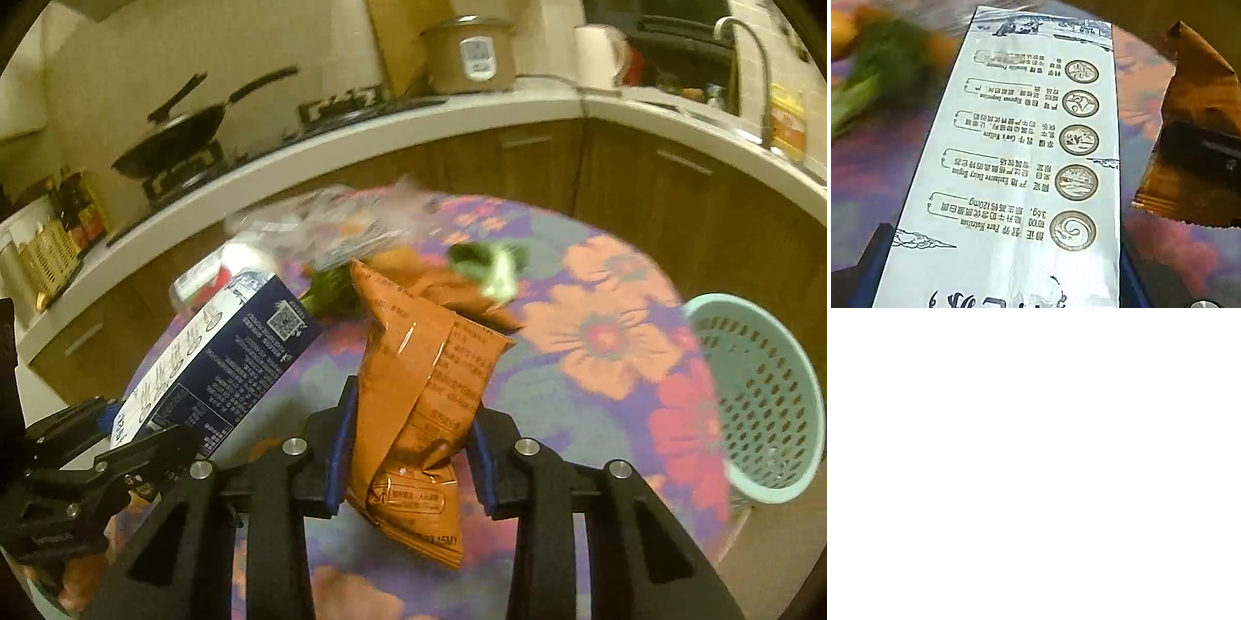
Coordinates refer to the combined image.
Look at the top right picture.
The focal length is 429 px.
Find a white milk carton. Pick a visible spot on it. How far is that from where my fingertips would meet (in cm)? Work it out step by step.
Where the fingertips would meet: at (1001, 235), depth ≈ 13.1 cm
White milk carton: at (1023, 179), depth ≈ 10.6 cm
Forward = object depth - fingertip depth = 10.6 - 13.1 = -2.5 cm
Right of the fingertips ≈ 0.6 cm
Down from the fingertips ≈ -2.1 cm
Distance = √(forward² + right² + down²) = √((-2.5)² + 0.6² + (-2.1)²) = 3.3 cm
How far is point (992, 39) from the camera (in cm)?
14.0
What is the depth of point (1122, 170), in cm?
27.7
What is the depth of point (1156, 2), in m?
0.85
